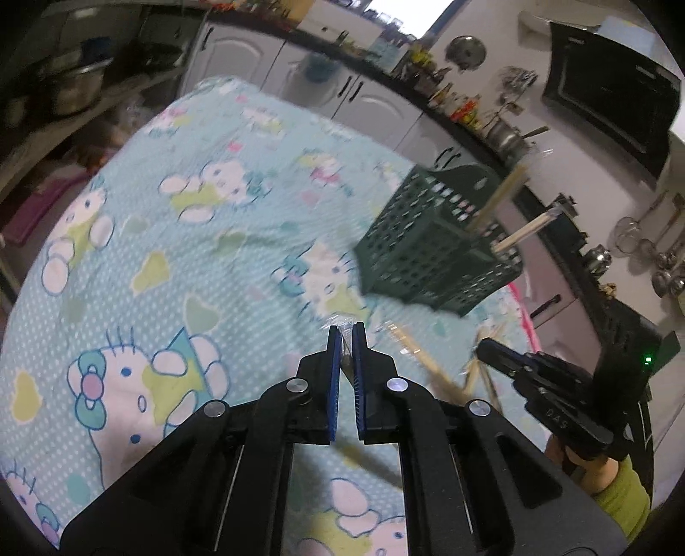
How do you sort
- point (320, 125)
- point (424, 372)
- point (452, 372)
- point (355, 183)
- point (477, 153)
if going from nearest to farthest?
1. point (424, 372)
2. point (452, 372)
3. point (355, 183)
4. point (320, 125)
5. point (477, 153)

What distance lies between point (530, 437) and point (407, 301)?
0.975ft

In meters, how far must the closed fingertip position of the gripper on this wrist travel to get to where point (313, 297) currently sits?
0.10

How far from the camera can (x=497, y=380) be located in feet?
0.97

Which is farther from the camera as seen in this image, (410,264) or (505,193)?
(410,264)

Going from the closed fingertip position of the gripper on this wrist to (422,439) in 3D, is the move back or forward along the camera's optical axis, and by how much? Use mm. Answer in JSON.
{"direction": "back", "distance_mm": 76}

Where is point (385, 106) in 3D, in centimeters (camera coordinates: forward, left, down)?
(118.6, -23.2, -87.8)

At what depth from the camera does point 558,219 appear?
644 mm

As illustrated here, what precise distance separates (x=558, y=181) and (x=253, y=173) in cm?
145.7

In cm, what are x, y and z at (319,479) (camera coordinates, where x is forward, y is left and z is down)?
(13.3, 1.5, 13.5)

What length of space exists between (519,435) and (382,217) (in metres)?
0.25

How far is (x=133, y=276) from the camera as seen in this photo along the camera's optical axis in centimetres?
14.9

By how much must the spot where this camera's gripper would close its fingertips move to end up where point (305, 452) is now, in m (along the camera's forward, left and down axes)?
(0.011, 0.024, 0.083)

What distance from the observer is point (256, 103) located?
1.441 ft

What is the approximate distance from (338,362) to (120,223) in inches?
8.39

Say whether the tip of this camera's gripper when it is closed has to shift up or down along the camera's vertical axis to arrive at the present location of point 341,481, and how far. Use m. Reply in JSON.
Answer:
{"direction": "down", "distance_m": 0.107}

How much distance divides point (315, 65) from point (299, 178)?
1.01m

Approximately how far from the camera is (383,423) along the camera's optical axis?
0.219 feet

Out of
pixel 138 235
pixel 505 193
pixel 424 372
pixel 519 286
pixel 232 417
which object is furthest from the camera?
pixel 519 286

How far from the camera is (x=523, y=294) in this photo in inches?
24.27

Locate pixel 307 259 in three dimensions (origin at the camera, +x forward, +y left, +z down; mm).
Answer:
(254, 33, -13)

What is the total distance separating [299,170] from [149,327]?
288 mm

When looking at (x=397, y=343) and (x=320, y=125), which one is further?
(x=320, y=125)

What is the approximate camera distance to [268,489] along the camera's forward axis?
0.04 metres

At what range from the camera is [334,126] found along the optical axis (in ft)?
1.86

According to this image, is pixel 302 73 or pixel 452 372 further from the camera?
pixel 302 73

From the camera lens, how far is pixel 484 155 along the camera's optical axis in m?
0.83
